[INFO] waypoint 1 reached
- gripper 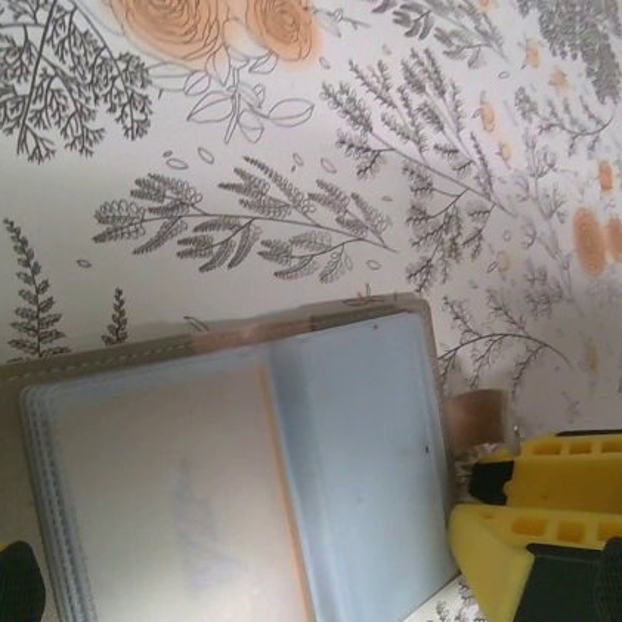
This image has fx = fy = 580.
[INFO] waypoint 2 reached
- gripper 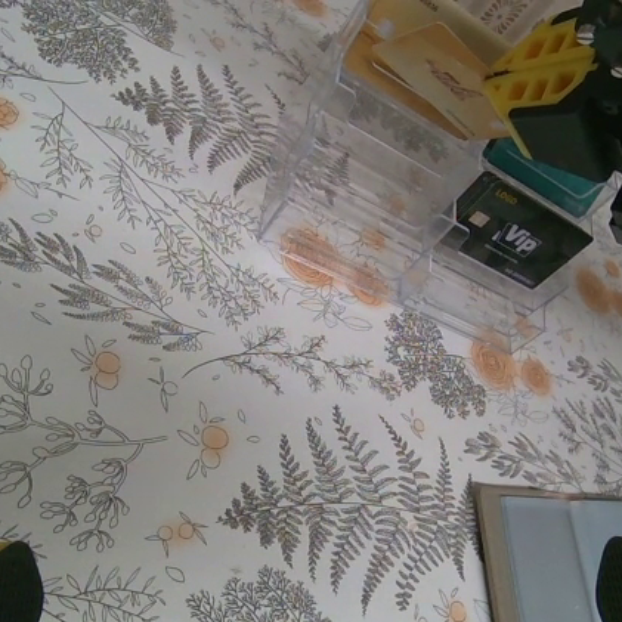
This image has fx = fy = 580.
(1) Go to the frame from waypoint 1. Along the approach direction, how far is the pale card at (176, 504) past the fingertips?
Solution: 1.5 inches
